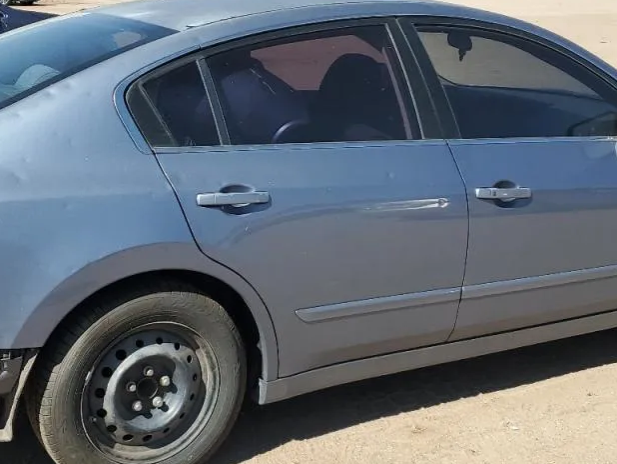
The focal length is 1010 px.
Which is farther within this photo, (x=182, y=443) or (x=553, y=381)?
(x=553, y=381)

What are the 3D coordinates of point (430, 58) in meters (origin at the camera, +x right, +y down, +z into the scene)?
(0.47, -0.66, 3.89)

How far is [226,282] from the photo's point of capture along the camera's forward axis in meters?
3.28

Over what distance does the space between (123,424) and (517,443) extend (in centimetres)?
154

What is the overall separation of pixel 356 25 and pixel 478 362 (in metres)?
1.74

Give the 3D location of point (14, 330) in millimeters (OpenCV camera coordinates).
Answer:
(-875, 293, 2948)

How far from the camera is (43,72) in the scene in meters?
3.40

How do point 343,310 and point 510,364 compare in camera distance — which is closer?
point 343,310

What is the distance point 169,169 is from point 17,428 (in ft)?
4.33

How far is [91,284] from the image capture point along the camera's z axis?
302cm

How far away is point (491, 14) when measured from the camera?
4363 mm

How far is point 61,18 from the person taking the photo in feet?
13.5

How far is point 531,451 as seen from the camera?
150 inches

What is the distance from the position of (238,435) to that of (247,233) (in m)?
0.95

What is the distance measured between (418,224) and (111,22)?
137 cm

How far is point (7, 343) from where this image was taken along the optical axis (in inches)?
116

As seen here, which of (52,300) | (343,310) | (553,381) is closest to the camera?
(52,300)

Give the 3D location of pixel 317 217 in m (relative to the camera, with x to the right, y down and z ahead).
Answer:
(0.03, -0.05, 3.43)

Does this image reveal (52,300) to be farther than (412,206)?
No

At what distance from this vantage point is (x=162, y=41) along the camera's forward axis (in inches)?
134

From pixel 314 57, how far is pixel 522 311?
51.6 inches

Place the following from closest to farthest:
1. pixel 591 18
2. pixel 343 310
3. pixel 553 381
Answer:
pixel 343 310, pixel 553 381, pixel 591 18

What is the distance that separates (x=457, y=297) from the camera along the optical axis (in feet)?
12.6
